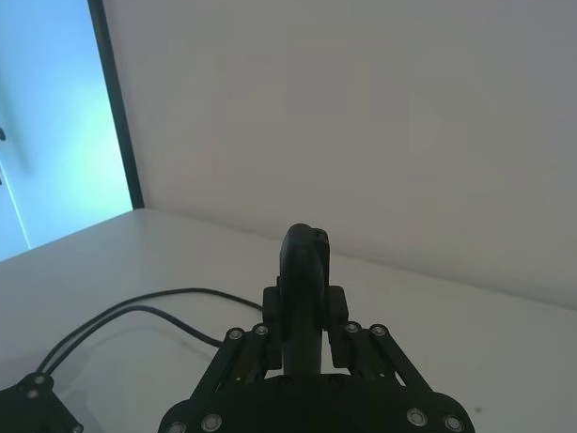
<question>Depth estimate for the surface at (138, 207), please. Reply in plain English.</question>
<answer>The distance between the lens and the surface at (138, 207) is 761 millimeters.</answer>
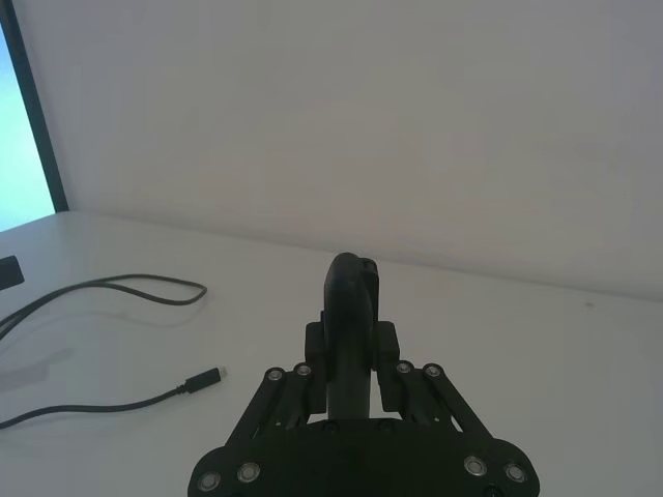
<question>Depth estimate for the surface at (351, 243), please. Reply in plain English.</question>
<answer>The distance between the lens and the surface at (351, 243) is 602 millimeters.</answer>
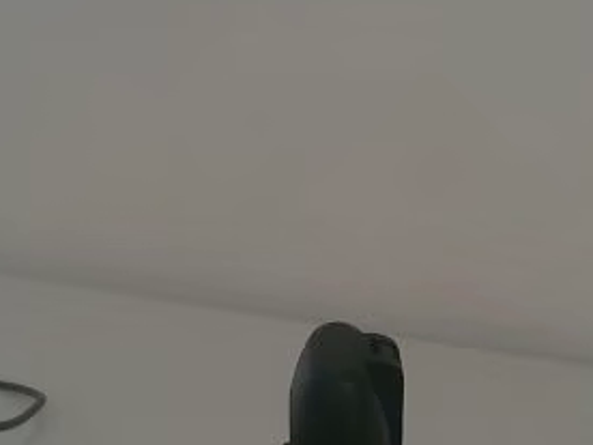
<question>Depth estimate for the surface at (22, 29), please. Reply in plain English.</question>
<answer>The distance between the lens and the surface at (22, 29) is 625 millimeters.</answer>
